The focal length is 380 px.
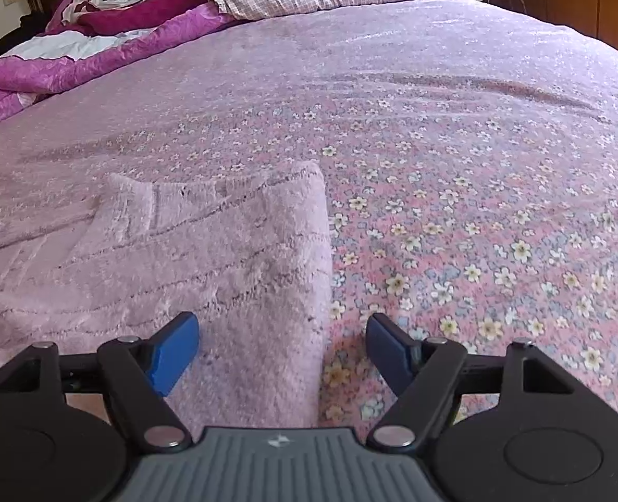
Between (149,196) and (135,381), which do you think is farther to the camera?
(149,196)

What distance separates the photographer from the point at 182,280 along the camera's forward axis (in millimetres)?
197

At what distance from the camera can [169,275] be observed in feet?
0.66

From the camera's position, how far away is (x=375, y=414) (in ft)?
0.45

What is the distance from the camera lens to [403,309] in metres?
0.17

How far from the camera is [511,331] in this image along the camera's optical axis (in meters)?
0.15

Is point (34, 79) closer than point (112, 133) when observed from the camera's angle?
No

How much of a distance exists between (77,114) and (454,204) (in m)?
0.65

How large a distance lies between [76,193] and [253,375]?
264 millimetres

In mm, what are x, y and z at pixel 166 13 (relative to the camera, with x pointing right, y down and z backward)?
(-502, -854, -1141)

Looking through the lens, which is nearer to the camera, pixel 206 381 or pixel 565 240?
pixel 206 381

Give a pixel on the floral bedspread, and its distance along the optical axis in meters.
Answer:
[516, 194], 0.218 meters

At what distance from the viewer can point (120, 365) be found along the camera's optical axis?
0.08 meters

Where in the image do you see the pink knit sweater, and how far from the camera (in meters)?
(197, 262), 0.205 meters

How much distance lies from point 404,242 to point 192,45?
0.87 metres

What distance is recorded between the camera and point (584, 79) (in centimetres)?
36.9

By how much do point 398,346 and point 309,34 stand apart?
72.4 centimetres

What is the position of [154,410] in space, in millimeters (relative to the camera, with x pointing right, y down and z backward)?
(-27, 29, -62)

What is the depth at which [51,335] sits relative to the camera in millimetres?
168
